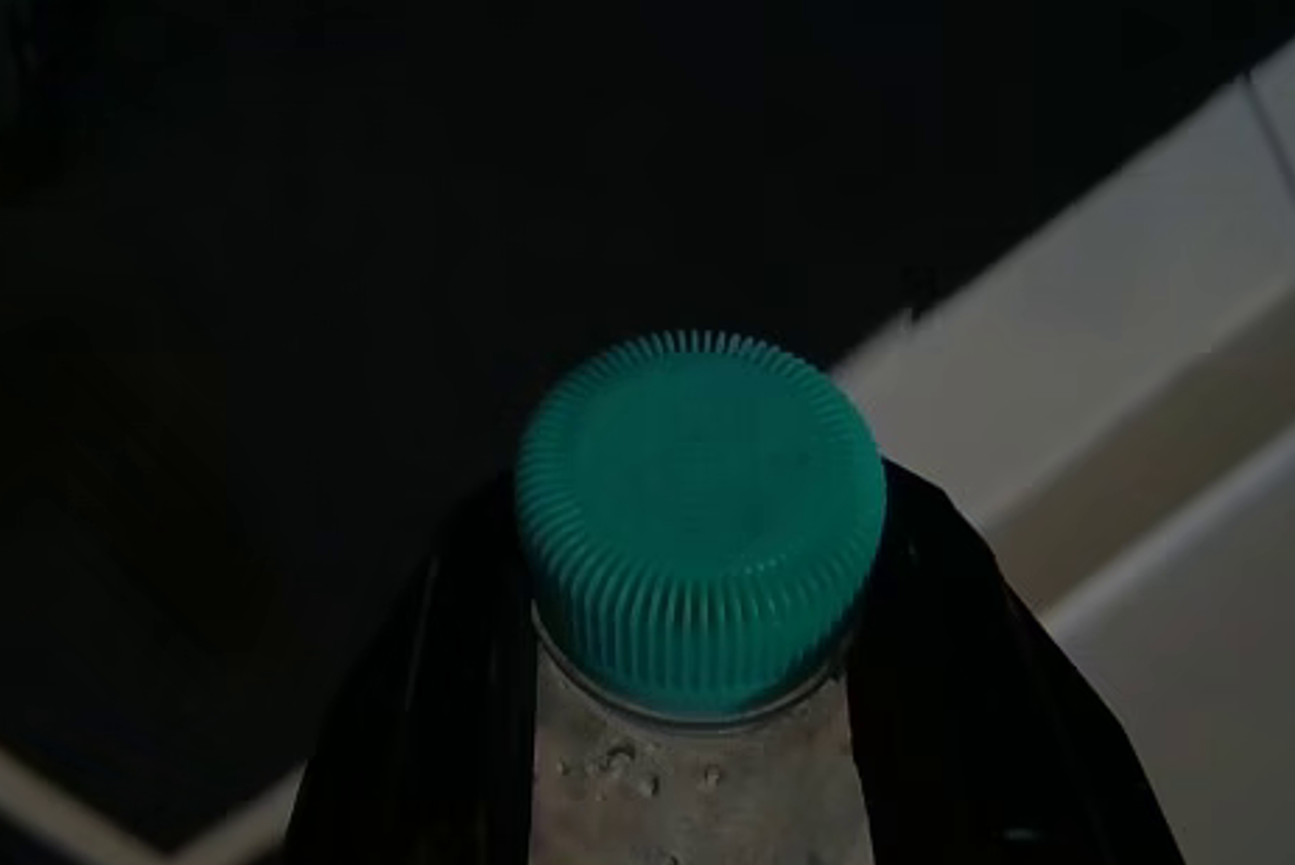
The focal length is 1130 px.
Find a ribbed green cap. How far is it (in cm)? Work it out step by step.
Location: (700, 477)
Endpoints: (700, 334), (700, 718)
Size in pixels = 718 - 334 = 384 px
True size ≈ 3.0 cm
Distance = focal length × true size / size in pixels = 1130 × 3.0 / 384 = 8.8 cm
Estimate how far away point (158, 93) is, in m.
0.519
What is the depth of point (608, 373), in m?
0.093
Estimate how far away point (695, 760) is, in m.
0.092
